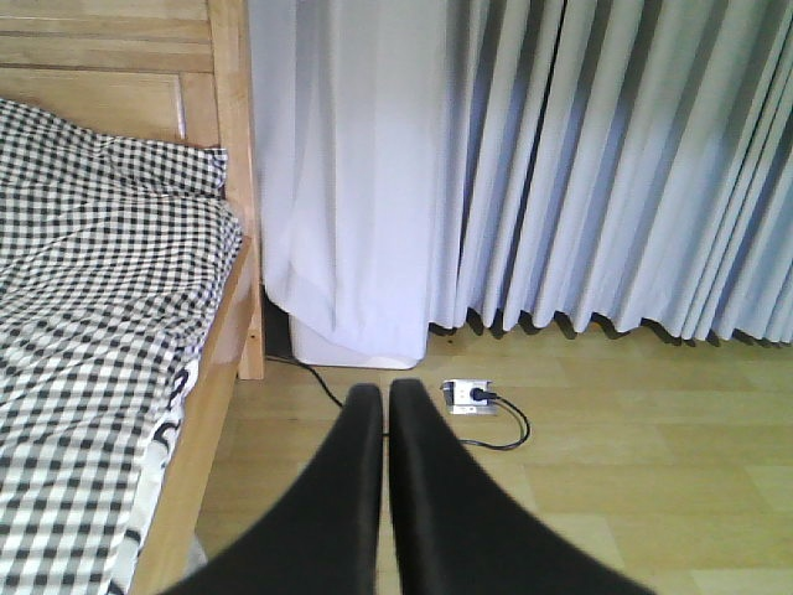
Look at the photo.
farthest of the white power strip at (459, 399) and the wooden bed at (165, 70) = the white power strip
